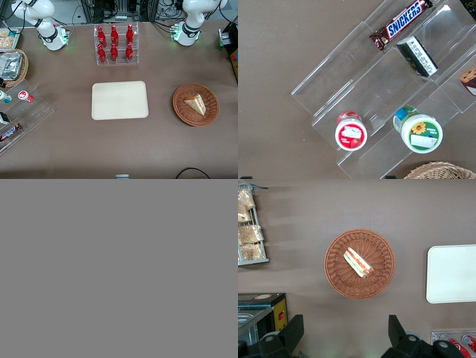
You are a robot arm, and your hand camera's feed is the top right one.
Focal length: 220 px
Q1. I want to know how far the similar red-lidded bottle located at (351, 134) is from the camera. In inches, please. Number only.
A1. 14.9

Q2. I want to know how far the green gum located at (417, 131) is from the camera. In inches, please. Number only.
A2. 12.7

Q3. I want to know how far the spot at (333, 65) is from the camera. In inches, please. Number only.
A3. 20.9

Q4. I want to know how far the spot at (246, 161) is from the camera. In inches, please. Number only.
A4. 21.5

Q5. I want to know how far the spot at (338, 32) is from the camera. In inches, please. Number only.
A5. 20.6

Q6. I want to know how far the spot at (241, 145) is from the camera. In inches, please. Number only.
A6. 21.3

